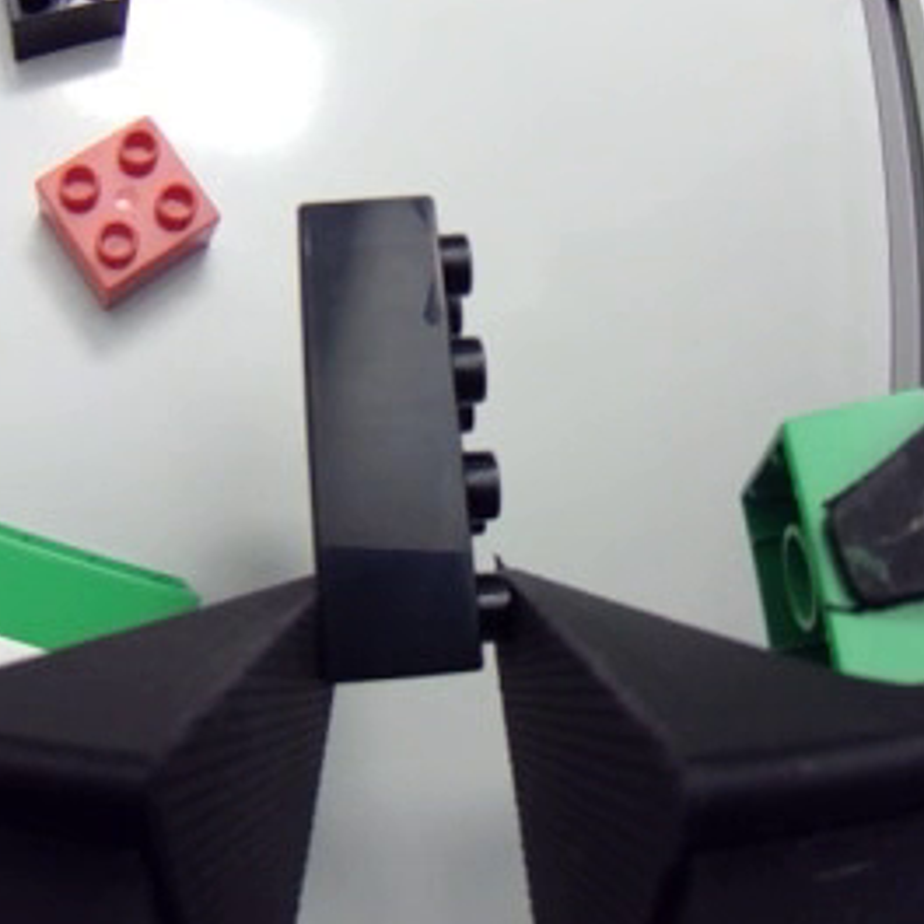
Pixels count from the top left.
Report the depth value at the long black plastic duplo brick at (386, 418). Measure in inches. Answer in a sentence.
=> The depth of the long black plastic duplo brick at (386, 418) is 4.4 in.
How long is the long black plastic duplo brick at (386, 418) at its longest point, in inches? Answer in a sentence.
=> The span of the long black plastic duplo brick at (386, 418) along its longest direction is 2.8 in.
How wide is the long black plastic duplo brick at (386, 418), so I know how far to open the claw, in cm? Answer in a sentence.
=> The real-world width of the long black plastic duplo brick at (386, 418) is close to 2.2 cm.
